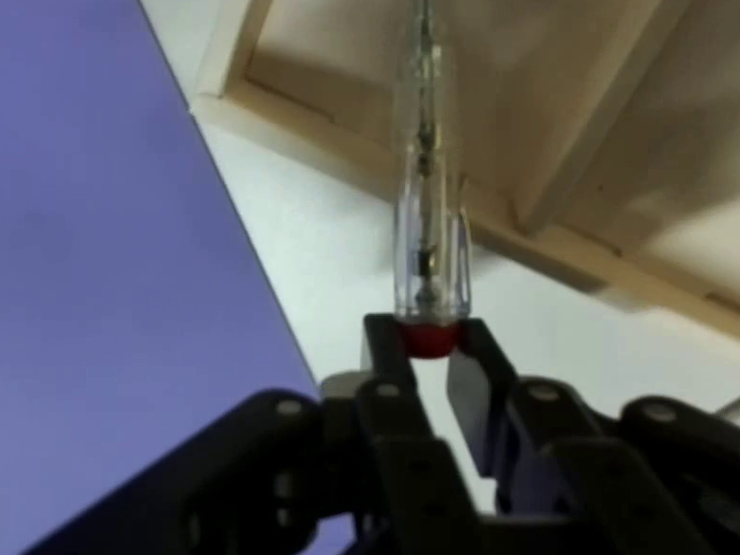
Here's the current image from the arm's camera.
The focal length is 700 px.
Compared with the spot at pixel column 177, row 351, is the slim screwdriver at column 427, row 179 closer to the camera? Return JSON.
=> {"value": true}
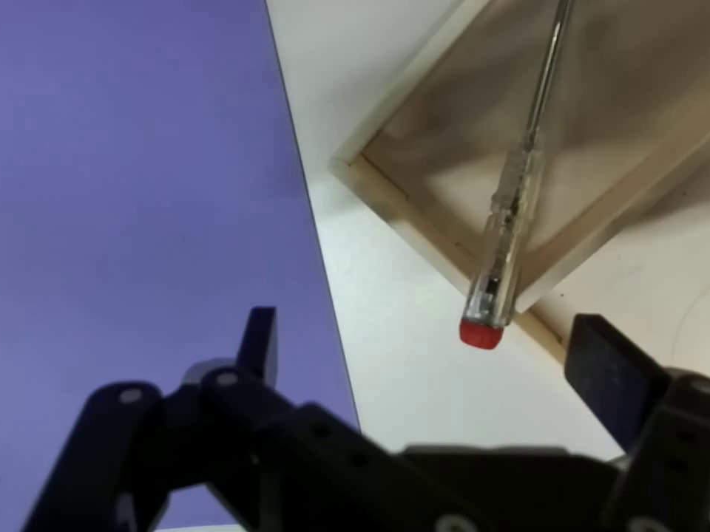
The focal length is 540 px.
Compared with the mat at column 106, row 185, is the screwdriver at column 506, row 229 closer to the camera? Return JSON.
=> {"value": true}
